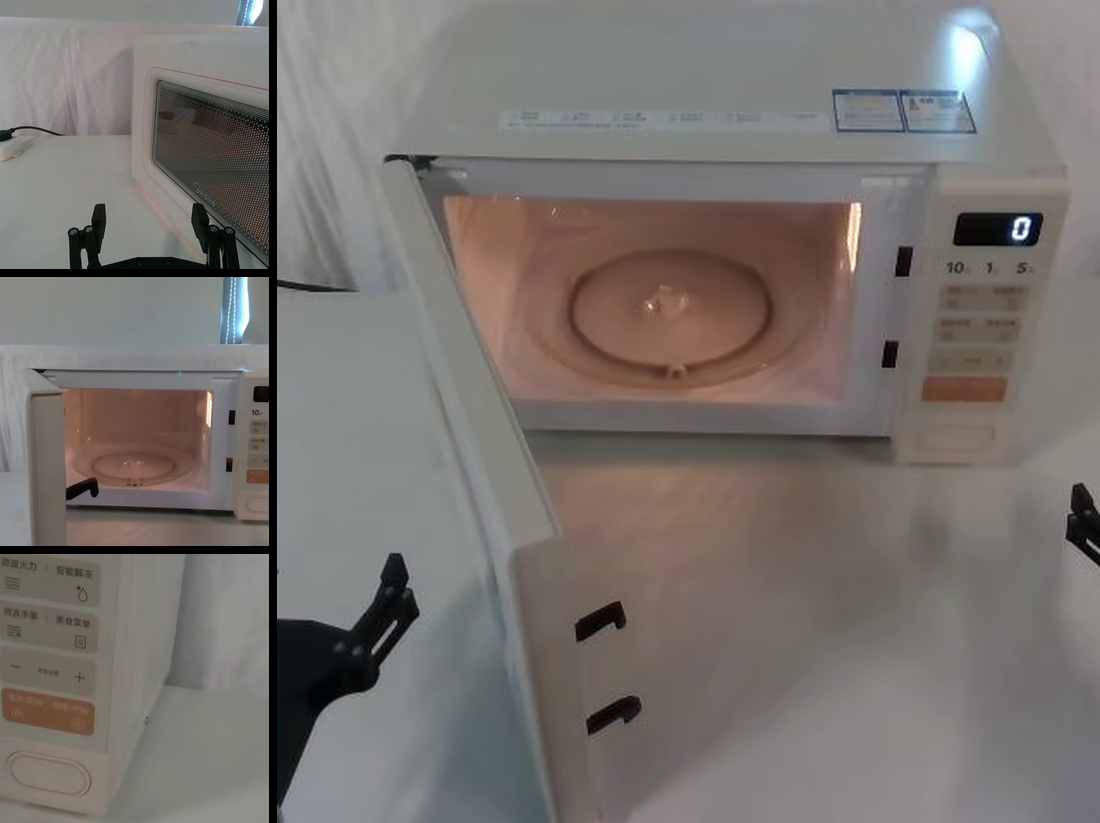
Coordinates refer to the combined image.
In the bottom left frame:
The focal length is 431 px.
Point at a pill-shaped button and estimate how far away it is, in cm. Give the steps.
Location: (48, 773)
Edge pixels: (7, 765), (90, 782)
Size in the image = sqrt((90 - 7)**2 + (782 - 765)**2) = 85 px
Physical size ~ 5.6 cm
Distance = focal length * physical size / size in the image = 431 * 5.6 / 85 = 28.4 cm
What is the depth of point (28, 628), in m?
0.24
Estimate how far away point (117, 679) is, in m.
0.25
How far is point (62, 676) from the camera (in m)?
0.25
